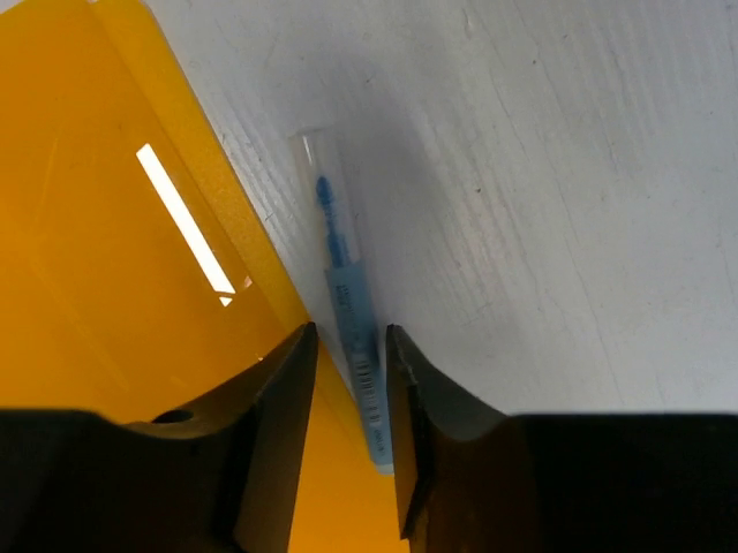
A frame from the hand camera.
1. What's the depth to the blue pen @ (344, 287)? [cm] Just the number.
14
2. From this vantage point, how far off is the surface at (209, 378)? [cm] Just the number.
15
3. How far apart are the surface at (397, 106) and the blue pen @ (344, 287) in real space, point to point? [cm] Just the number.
5
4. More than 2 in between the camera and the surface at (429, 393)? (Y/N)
Y
